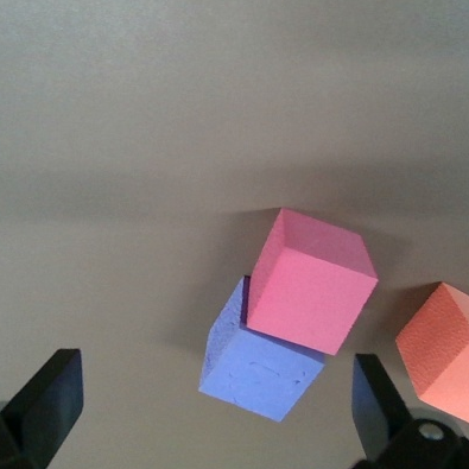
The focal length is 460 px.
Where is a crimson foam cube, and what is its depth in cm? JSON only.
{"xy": [312, 277], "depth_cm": 26.7}
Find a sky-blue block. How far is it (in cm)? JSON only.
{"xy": [258, 372], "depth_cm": 29.5}
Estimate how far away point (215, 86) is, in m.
0.285
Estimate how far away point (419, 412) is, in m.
0.381
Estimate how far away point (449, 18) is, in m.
0.264
